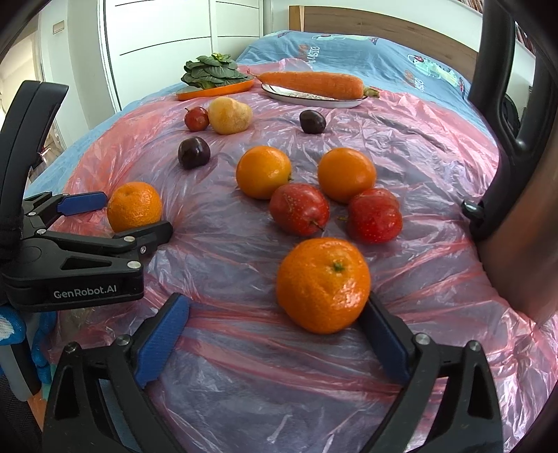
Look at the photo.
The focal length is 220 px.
1. If I'm looking through this camera, how far away is the spot at (234, 277) in metres? No need to be exact. Tell me briefly.
Maybe 0.11m.
2. Where along the depth axis is the spot at (443, 319), counting from the camera in metres? No need to be exact. Tell me briefly.
It's about 0.08m away.
3. Determine whether the spot at (148, 286) or the spot at (382, 375) is closer to the camera. Tell me briefly.
Should be the spot at (382, 375).
4. Could you estimate how far the spot at (278, 343) is from the camera in metres? No need to be exact. Tell me briefly.
Maybe 0.08m.
5. How far do you reckon the spot at (148, 286) is from the spot at (234, 277) in metres? No need to be exact. Tell me briefly.
Looks like 0.05m.
6. Which would the camera see as farther away: the spot at (166, 282) or the spot at (264, 101)? Tell me briefly.
The spot at (264, 101) is deeper.
